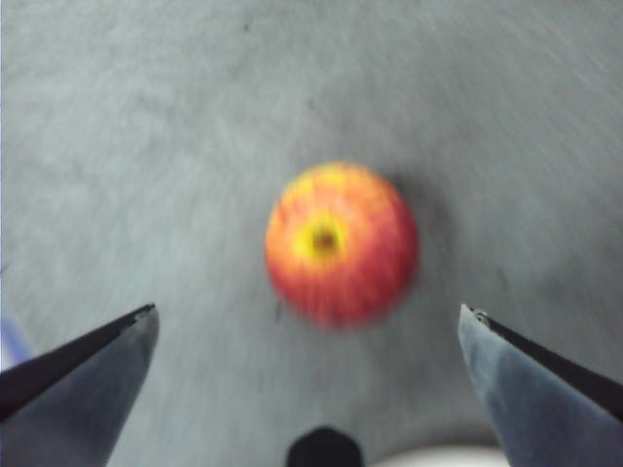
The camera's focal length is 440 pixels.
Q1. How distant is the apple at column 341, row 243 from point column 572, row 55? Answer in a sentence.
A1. The 3D distance between point column 572, row 55 and the apple at column 341, row 243 comes to 16.2cm.

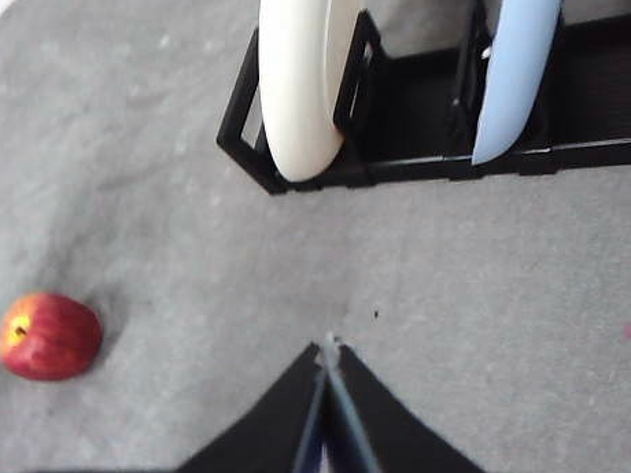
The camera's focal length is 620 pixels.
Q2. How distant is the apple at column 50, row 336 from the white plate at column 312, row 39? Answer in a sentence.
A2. The 3D distance between the white plate at column 312, row 39 and the apple at column 50, row 336 comes to 31.2cm.

